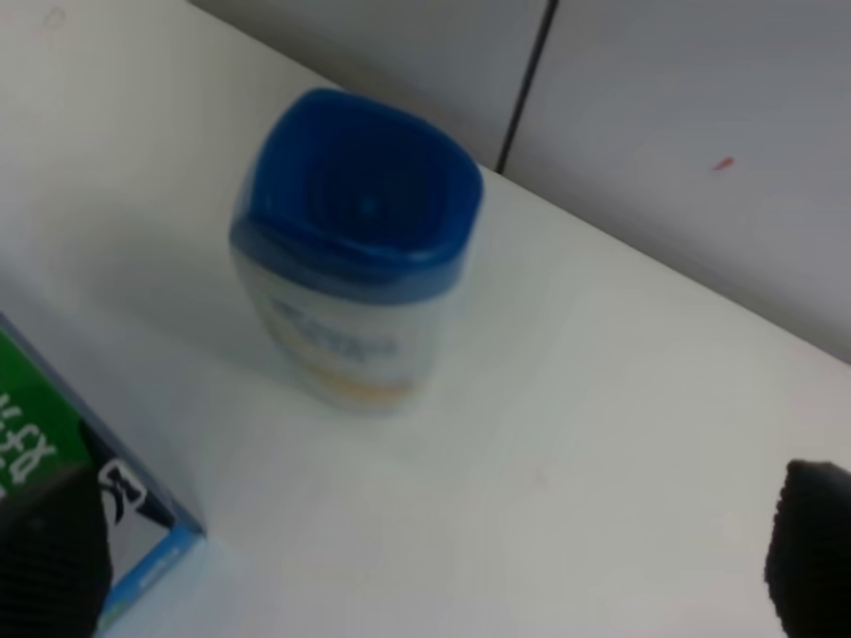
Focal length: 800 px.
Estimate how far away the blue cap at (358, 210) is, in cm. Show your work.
True size ≈ 3.7 cm
Edge pixels: (330, 295), (392, 109)
Size in pixels = √((392 - 330)² + (295 - 109)²) = 196 px
Distance from the camera = focal length × true size / size in pixels = 800 × 3.7 / 196 = 15.1 cm
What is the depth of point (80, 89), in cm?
32.5
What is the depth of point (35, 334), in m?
0.29
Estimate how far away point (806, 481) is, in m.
0.11
